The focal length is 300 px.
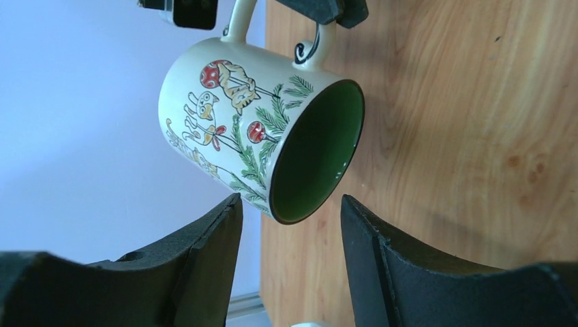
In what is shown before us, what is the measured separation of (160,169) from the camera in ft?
1.688

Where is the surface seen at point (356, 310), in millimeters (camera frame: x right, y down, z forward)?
(24, 56, 114)

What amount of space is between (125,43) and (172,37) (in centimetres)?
6.9

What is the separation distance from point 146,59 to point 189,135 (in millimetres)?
359

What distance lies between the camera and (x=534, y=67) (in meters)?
0.129

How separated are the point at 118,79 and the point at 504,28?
0.494m

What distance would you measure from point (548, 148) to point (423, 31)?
10.2 centimetres

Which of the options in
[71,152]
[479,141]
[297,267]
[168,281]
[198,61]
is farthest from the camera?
[71,152]

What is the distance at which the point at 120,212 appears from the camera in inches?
20.14

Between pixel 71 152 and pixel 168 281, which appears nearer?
pixel 168 281

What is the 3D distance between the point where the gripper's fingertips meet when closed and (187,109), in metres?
0.087

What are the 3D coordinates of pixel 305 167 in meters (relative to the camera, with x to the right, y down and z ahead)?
(0.008, 0.001, 0.214)

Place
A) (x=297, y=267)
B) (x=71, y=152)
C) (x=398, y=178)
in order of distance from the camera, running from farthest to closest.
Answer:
1. (x=71, y=152)
2. (x=297, y=267)
3. (x=398, y=178)

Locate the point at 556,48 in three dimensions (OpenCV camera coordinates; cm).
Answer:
(11.0, -4.9, 12.2)

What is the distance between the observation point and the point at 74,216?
487 millimetres

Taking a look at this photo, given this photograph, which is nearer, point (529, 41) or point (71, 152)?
point (529, 41)

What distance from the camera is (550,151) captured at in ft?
0.413

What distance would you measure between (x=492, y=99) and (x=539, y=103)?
0.84 inches

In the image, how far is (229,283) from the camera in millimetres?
115

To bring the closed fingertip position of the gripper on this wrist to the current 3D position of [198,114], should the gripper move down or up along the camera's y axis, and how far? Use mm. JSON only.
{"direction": "up", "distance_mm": 48}

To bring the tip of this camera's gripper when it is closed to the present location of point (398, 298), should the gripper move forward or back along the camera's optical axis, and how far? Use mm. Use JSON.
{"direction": "back", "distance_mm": 79}

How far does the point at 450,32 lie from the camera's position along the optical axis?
6.60 inches

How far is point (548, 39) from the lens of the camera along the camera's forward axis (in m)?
0.125

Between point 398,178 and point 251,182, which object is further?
point 398,178

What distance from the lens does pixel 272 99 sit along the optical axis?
6.13 inches

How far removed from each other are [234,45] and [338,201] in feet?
0.584

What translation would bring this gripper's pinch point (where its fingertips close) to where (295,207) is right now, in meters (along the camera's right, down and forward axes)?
(0.002, 0.010, 0.046)
